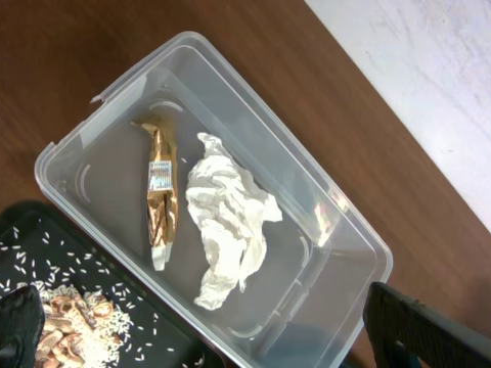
Question: Q: in the gripper's frame, how should the end effector translate to align with the scraps? Report lengths in metres. Digits only. Count left and down as positive.
Answer: (0.126, 0.188)

Question: how far ahead of the gripper tips is the wrapper along its axis
Report lengths in metres. Digits only.
Answer: 0.230

Question: you're the gripper. is the tissue less than 0.11 m from your fingertips? (Y/N)
Answer: N

Question: Which way to the wrapper from the tool tip, left or right?
Answer: left

